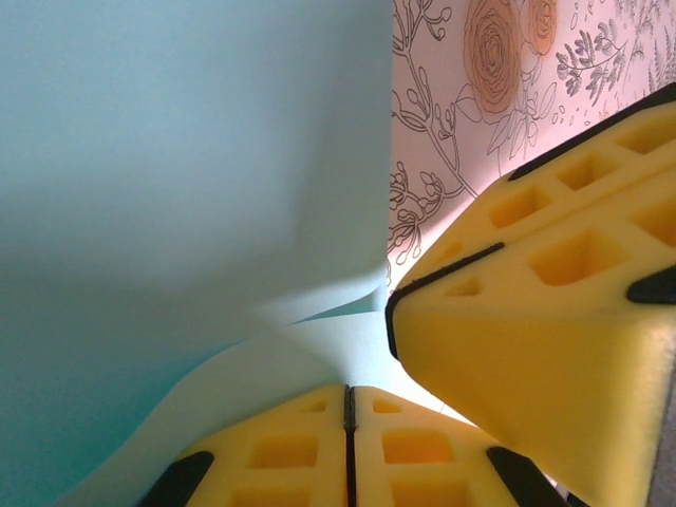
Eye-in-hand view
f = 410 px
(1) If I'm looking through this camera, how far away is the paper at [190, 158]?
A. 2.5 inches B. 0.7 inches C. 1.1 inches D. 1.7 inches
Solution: A. 2.5 inches
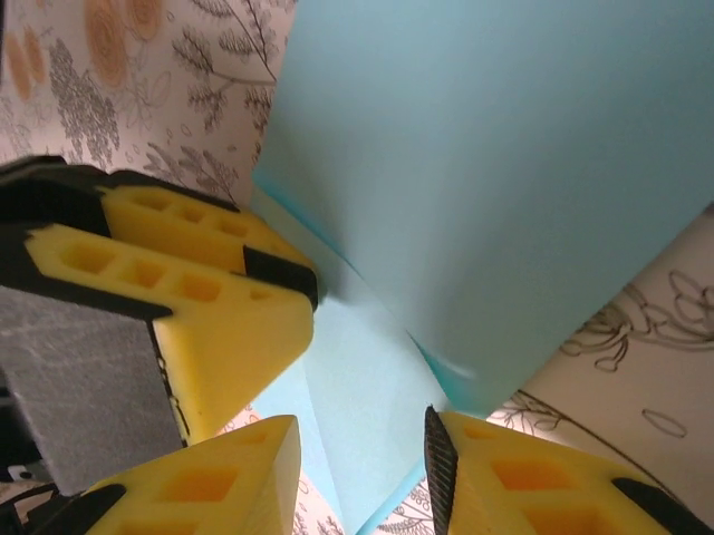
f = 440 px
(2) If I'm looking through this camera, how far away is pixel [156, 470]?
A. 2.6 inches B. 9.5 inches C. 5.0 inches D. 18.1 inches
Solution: A. 2.6 inches
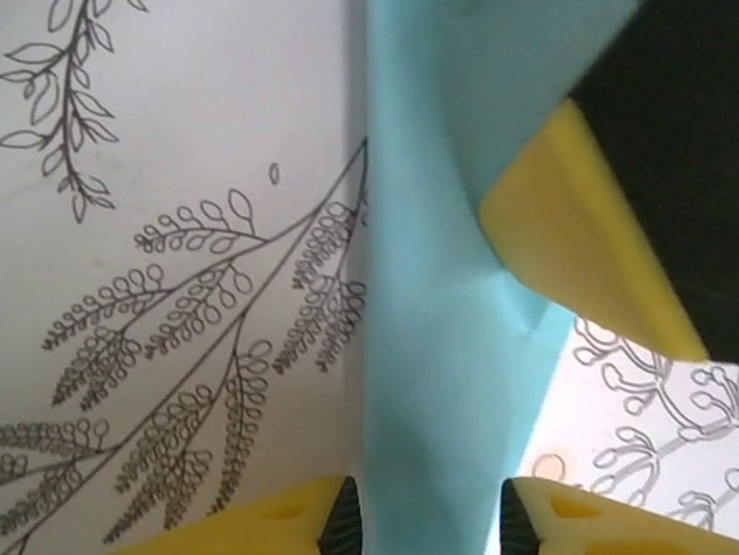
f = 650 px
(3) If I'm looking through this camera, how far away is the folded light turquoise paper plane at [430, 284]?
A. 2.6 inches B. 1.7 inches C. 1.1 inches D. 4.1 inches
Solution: D. 4.1 inches
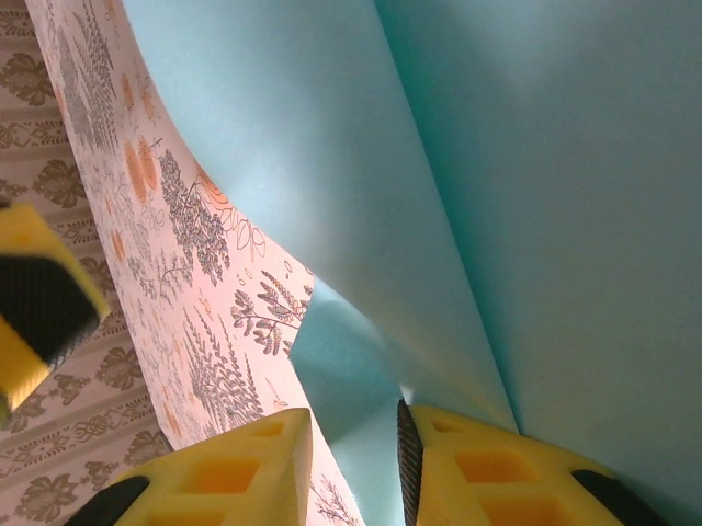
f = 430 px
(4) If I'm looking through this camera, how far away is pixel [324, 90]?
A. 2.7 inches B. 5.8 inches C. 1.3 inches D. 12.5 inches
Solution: A. 2.7 inches
